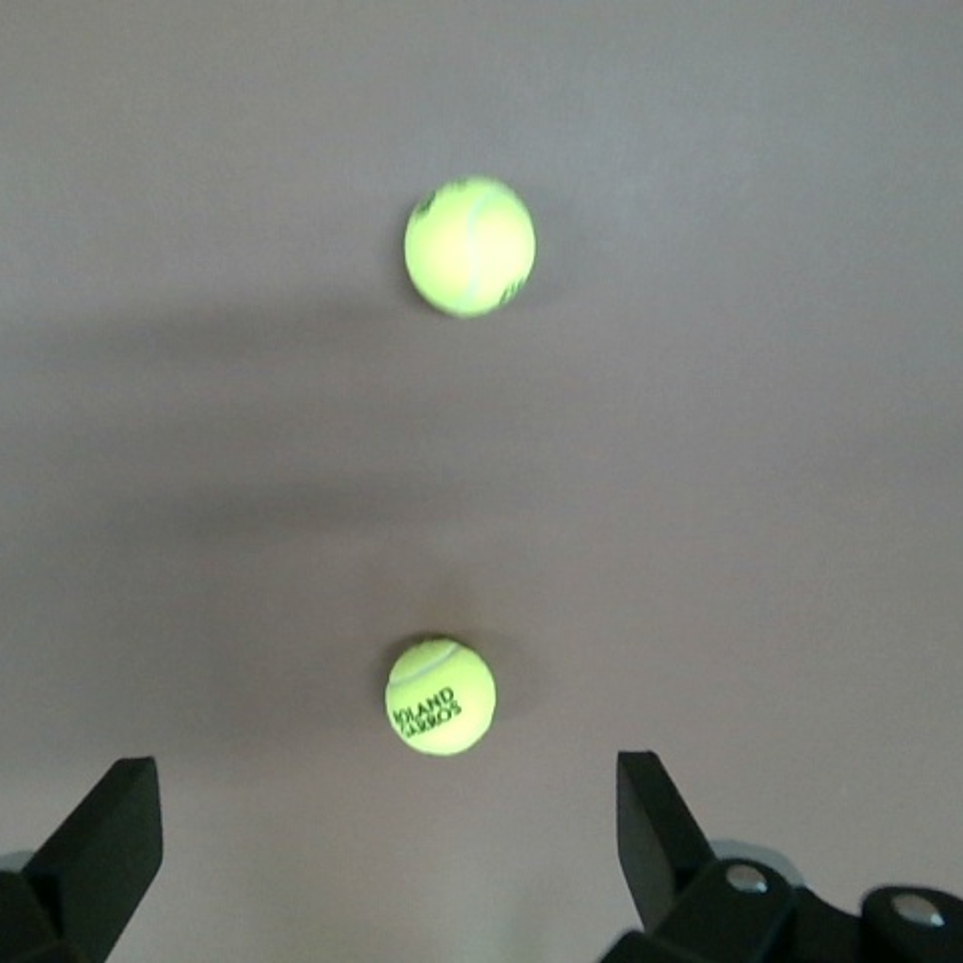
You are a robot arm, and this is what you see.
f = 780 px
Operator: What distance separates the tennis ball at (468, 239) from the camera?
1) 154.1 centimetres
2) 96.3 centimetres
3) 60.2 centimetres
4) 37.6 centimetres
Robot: 4)
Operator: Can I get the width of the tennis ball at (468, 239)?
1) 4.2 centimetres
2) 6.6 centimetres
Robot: 2)
